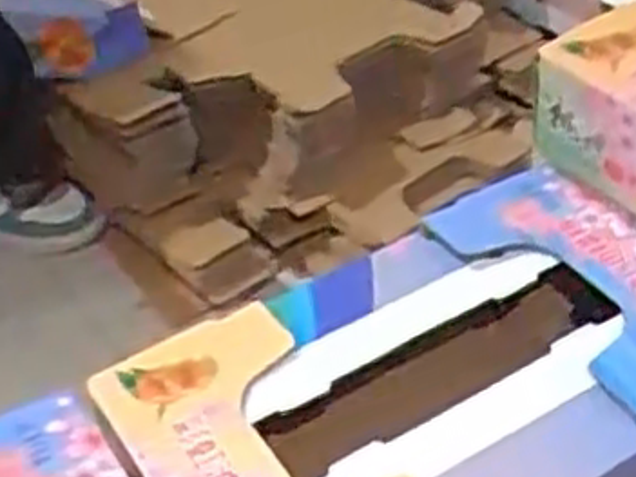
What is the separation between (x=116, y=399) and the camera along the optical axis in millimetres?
733

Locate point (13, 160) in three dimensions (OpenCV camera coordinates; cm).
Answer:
(-35.4, -9.2, 134.1)

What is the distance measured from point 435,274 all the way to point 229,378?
6.59 inches

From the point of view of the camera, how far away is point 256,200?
4.358 feet

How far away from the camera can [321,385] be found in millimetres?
743

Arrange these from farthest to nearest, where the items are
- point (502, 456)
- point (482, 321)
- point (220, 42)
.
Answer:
point (220, 42)
point (482, 321)
point (502, 456)

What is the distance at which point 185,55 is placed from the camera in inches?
58.98

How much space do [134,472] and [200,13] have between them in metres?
0.91

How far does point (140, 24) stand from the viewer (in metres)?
1.44

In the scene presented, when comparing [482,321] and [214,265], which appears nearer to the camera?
[482,321]

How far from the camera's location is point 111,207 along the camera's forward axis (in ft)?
4.51

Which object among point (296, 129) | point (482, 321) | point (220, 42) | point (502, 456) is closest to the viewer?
point (502, 456)

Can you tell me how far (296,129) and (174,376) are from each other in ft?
1.93

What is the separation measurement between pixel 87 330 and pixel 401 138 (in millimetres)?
431

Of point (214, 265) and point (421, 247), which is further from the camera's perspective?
point (214, 265)

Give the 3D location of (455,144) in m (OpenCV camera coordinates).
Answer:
(0.172, -0.117, 1.389)

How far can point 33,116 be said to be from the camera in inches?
49.79

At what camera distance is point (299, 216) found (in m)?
1.35

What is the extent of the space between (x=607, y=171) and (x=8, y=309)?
74.7 cm

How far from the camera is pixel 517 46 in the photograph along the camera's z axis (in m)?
1.42

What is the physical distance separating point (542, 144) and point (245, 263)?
0.53 m

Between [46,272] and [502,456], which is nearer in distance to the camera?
[502,456]

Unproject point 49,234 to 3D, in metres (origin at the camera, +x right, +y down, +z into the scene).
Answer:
(-0.327, -0.005, 1.408)
